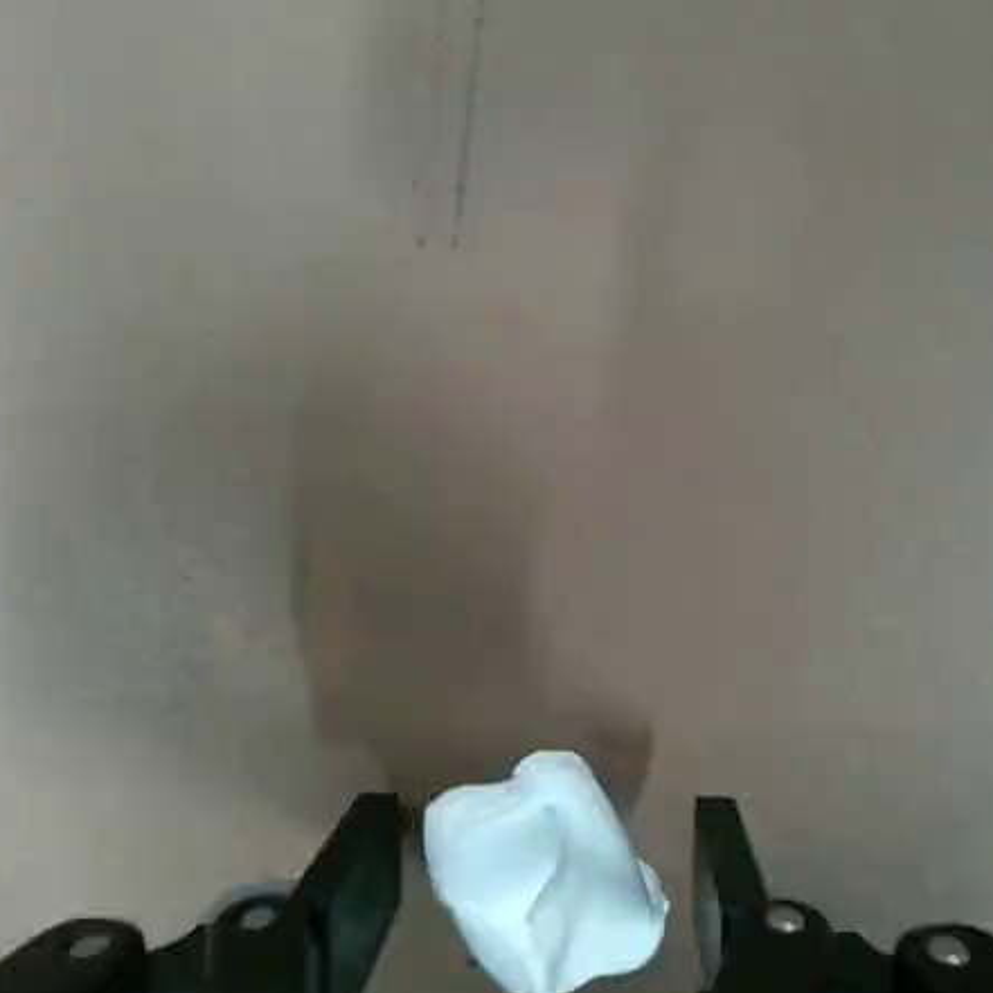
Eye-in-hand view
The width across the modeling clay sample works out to 3.1 cm.
